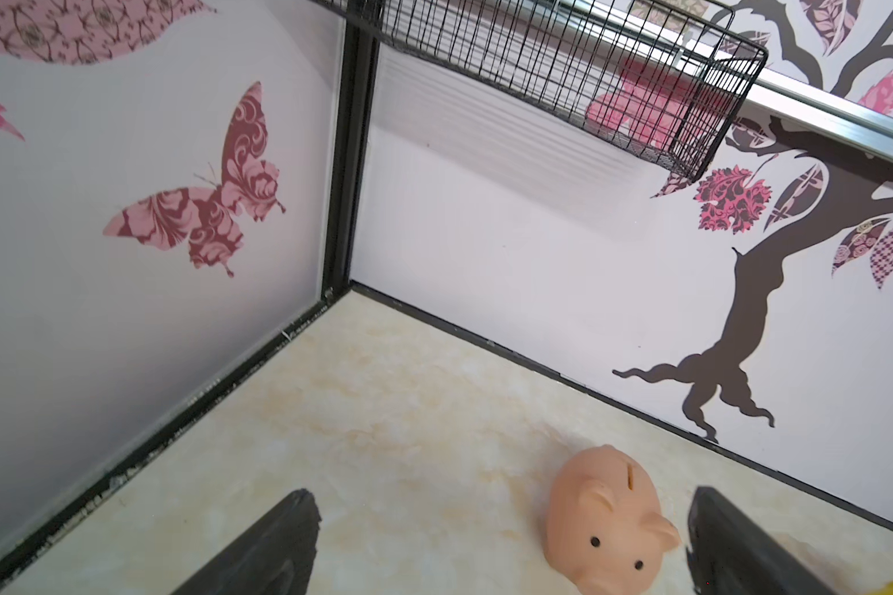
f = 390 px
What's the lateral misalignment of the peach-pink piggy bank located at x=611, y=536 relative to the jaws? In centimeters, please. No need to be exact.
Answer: Right by 9 cm.
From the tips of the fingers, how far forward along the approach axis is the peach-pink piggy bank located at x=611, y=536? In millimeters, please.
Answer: 128 mm.
